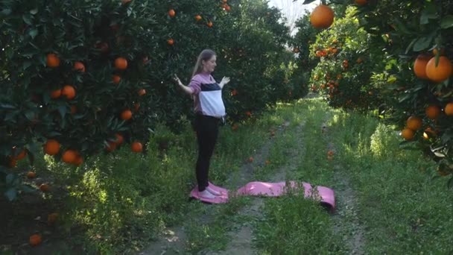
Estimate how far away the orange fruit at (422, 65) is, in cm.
193.8
